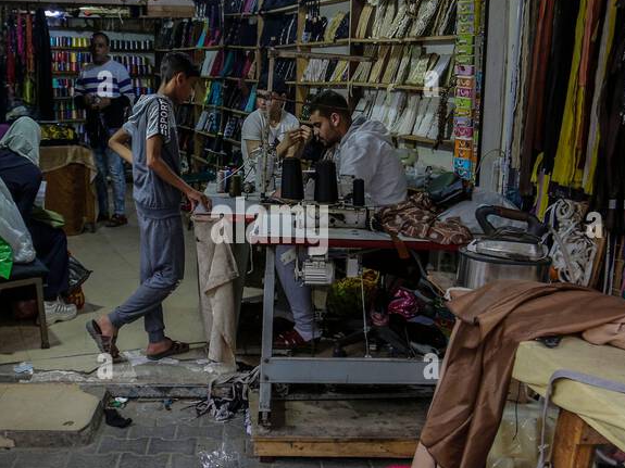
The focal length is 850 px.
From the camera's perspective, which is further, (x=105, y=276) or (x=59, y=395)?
(x=105, y=276)

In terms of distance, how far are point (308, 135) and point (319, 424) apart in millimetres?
2292

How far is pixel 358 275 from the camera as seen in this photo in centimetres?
577

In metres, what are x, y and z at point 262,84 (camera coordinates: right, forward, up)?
(-0.60, 10.24, 1.77)

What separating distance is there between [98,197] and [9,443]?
6.08m

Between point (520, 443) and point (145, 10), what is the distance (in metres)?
7.71

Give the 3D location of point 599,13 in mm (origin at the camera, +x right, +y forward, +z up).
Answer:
(1449, 4478, 1113)

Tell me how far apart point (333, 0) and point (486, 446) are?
21.5 ft

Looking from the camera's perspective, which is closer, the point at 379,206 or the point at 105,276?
the point at 379,206

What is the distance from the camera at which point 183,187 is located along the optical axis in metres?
5.29

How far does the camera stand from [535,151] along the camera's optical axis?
502 cm

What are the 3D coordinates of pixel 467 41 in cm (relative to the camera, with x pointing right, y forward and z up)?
(105, 594, 130)

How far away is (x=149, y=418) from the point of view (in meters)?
4.89

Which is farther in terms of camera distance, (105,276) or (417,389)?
(105,276)

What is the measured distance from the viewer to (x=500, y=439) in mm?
3466

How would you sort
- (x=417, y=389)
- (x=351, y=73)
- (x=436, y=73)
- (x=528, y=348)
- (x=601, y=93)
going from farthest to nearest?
(x=351, y=73) → (x=436, y=73) → (x=417, y=389) → (x=601, y=93) → (x=528, y=348)

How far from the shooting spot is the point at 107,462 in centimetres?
433

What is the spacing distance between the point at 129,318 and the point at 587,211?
2.87 meters

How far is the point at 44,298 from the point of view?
19.9 ft

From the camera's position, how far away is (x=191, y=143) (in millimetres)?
12946

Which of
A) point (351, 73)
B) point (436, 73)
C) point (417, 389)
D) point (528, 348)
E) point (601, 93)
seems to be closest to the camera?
point (528, 348)

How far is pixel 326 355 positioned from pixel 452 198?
5.19 ft

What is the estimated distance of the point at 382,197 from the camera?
5.74 meters
